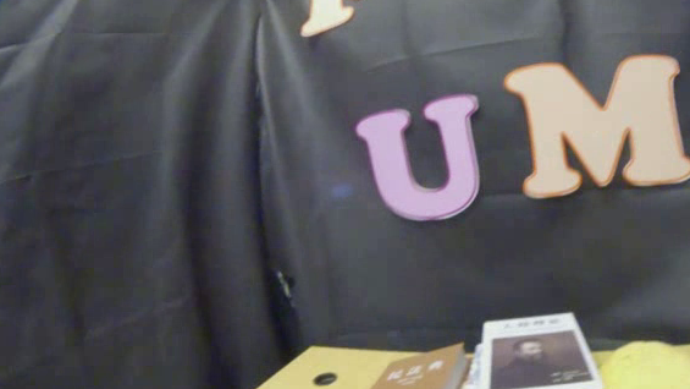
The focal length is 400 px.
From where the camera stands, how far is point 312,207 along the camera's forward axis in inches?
46.39

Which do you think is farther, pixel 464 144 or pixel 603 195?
pixel 464 144

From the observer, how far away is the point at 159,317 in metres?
0.898

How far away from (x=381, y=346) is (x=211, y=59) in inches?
43.49

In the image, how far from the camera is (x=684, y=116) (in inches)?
23.03

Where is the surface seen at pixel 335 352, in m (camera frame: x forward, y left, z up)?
(0.887, 0.042, -0.417)

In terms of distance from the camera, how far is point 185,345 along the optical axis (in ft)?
3.035

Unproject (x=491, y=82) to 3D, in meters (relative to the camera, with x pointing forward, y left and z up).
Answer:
(0.843, -0.306, 0.303)

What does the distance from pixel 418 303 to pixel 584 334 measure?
437 millimetres

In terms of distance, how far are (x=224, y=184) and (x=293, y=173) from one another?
0.686 feet

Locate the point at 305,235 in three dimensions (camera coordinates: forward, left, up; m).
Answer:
(1.171, 0.116, -0.130)

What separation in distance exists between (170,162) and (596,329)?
1174 mm

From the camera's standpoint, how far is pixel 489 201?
86.9 cm

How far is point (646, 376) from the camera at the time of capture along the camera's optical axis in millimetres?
347

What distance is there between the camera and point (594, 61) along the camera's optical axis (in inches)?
27.44

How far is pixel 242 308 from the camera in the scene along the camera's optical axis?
108.3cm

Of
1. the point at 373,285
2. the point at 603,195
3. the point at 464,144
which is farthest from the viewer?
the point at 373,285

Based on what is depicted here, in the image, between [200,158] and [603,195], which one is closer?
[603,195]

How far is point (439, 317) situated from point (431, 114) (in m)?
0.586

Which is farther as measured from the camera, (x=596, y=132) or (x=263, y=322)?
(x=263, y=322)

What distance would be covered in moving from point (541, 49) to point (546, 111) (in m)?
0.171

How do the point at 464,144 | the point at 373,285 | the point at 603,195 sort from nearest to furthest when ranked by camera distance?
the point at 603,195, the point at 464,144, the point at 373,285

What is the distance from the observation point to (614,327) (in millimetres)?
679
